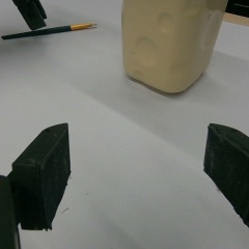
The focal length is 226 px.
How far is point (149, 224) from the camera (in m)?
0.15
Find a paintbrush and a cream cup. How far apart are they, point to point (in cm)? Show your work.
Paintbrush: pixel (49, 31), depth: about 36.1 cm
Cream cup: pixel (168, 42), depth: about 19.5 cm
Offset across the image: about 17.2 cm
Depth offset = 36.1 - 19.5 = 16.6 cm
Straight-line distance = sqrt(offset across the image^2 + depth offset^2) = sqrt(17.2^2 + 16.6^2) = 23.9 cm
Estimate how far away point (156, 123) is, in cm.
21.6
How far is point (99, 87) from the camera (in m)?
0.26
